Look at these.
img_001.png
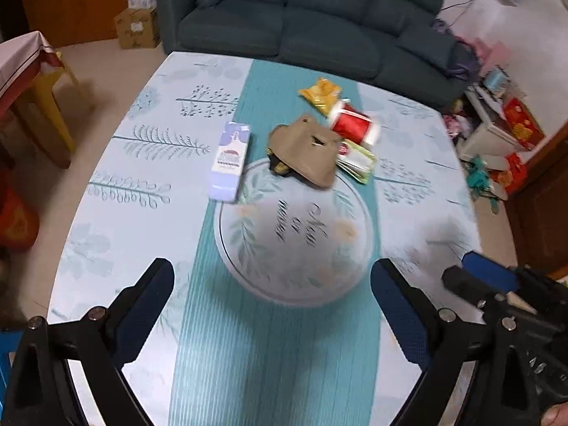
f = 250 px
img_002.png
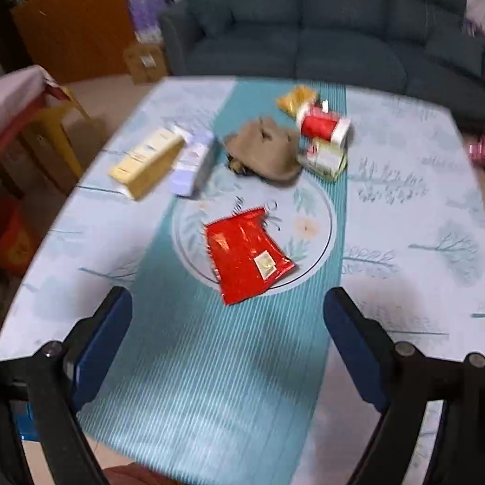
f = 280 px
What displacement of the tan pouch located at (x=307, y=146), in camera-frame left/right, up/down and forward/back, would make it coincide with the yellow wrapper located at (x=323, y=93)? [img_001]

Right by 5.1cm, up by 12.0cm and forward by 12.2cm

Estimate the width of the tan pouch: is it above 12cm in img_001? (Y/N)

N

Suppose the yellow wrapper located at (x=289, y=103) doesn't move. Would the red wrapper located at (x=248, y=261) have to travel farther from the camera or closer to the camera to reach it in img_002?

Farther

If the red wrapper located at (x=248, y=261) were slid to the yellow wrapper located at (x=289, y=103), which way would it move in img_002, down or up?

Up

